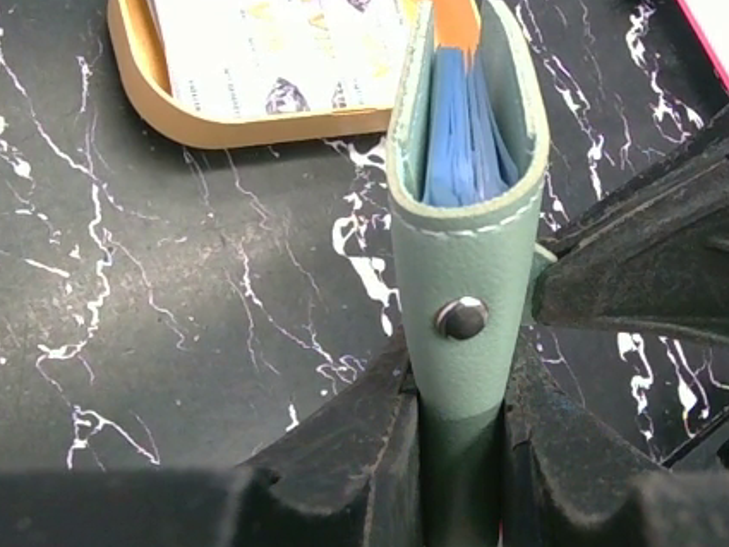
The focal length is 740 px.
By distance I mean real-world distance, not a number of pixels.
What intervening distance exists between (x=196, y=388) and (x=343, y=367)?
2.81 inches

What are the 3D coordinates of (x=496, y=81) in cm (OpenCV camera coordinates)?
(2.0, -2.9, 10.9)

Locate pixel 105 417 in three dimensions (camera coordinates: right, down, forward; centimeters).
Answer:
(-10.6, 6.0, 33.1)

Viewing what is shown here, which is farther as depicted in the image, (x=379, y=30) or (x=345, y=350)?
(x=379, y=30)

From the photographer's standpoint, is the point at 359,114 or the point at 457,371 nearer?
the point at 457,371

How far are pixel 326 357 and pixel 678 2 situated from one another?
38.4 centimetres

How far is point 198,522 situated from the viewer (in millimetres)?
34

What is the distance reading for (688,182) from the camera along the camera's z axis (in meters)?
0.132

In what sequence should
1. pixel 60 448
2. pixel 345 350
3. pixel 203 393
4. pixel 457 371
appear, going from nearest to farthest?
pixel 457 371 → pixel 60 448 → pixel 203 393 → pixel 345 350

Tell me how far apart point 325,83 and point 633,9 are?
11.27 inches

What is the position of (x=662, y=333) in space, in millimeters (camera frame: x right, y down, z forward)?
(62, 12, 146)

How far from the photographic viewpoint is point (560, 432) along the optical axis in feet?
0.285

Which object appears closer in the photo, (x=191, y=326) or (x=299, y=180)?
(x=191, y=326)

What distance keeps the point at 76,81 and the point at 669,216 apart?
0.992ft

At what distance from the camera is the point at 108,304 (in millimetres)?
341

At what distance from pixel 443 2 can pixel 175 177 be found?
183 millimetres

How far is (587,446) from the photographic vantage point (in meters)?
0.082

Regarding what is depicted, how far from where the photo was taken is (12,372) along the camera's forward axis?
0.321 meters

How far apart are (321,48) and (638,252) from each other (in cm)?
29.5

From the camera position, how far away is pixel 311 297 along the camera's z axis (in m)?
0.379

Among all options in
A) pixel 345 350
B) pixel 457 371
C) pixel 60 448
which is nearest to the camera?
pixel 457 371

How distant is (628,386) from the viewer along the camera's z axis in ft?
1.488

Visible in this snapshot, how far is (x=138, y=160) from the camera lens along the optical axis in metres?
0.360
